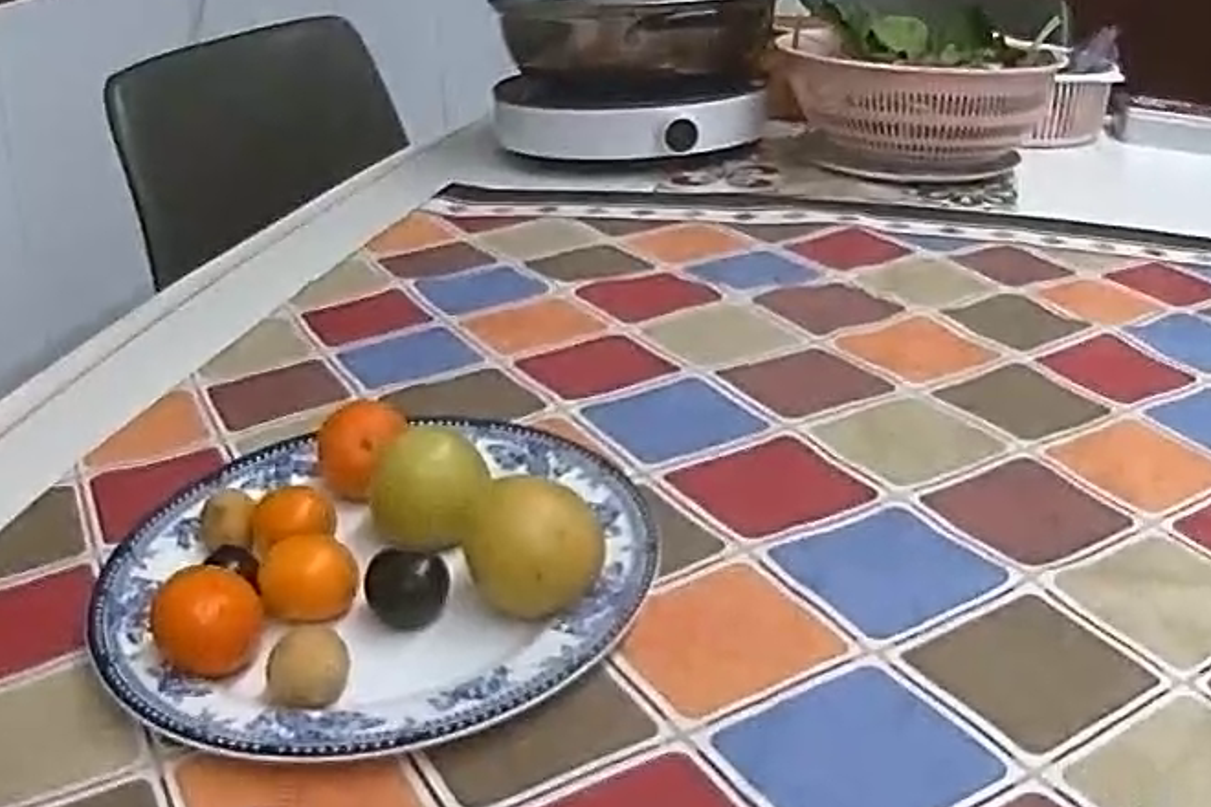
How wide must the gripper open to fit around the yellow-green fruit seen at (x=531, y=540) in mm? 47 millimeters
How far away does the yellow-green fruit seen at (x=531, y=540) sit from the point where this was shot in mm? 378 millimeters
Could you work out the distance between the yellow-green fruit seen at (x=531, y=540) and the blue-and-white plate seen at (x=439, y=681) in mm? 56 millimeters
